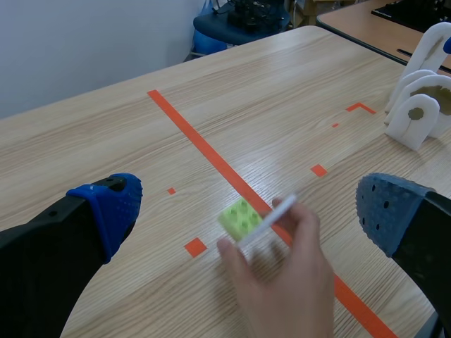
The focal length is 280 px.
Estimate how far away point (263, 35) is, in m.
1.415
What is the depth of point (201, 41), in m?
1.662
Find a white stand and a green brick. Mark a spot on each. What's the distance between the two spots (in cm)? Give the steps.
White stand: at (416, 119), depth ≈ 42.6 cm
Green brick: at (238, 220), depth ≈ 28.2 cm
Offset across the image ≈ 31.1 cm
Depth offset = 42.6 - 28.2 = 14.4 cm
Total distance = sqrt(offset across the image^2 + depth offset^2) = sqrt(31.1^2 + 14.4^2) = 34.3 cm
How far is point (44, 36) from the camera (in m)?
1.024
